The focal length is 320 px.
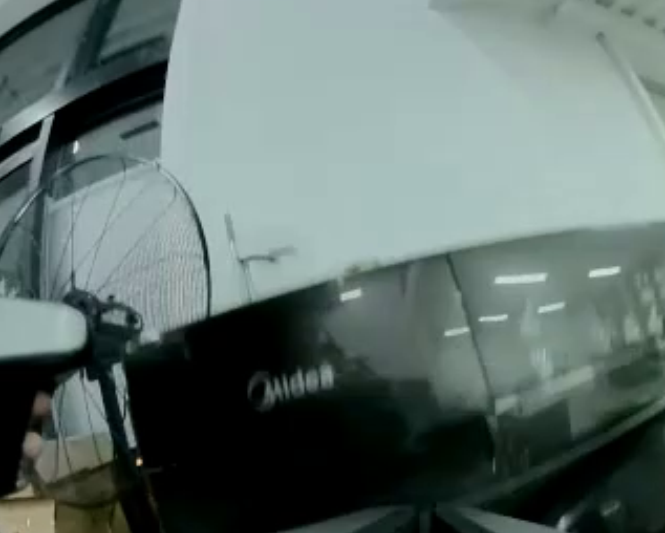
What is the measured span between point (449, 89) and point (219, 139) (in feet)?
2.799

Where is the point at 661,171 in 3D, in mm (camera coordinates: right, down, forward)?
(1573, -629, 1100)

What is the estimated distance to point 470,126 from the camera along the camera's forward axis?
1.121 metres

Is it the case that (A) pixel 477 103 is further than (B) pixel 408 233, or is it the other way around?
(A) pixel 477 103

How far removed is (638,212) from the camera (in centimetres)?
101.3

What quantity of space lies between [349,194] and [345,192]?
0.048 feet

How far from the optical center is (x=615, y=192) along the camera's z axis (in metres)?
1.043

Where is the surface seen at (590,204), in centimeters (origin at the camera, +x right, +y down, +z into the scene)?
(97.9, -31.2, 101.9)

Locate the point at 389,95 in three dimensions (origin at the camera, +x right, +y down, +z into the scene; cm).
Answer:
(17.7, -63.8, 116.7)

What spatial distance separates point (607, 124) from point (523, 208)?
805mm

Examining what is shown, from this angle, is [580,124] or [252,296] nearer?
[252,296]

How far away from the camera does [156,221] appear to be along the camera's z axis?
1.035m

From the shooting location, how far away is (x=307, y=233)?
1.001 m

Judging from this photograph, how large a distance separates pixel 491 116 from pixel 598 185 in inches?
20.85

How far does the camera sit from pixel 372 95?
3.832ft

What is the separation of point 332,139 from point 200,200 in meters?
0.459

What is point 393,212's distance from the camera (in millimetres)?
1011

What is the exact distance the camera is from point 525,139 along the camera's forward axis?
1.109 metres

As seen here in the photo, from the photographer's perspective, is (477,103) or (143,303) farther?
(477,103)

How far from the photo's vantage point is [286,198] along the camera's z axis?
3.418 ft

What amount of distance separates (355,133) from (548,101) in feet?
2.892
